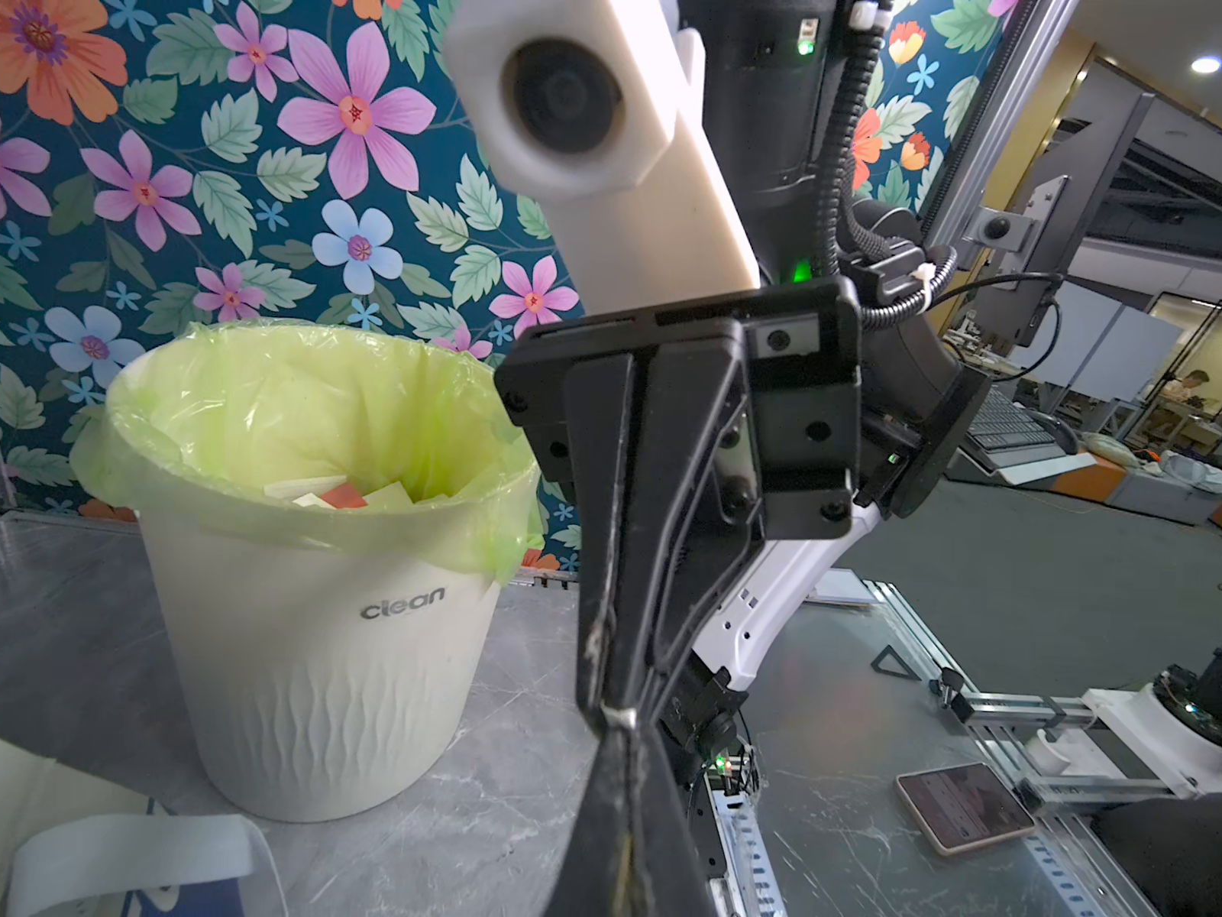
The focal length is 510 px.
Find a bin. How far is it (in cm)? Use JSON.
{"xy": [329, 613], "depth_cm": 29.7}
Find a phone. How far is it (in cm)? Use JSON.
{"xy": [965, 807], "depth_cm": 60.4}
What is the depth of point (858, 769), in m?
0.612
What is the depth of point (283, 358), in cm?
42.7
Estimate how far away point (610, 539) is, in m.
0.105
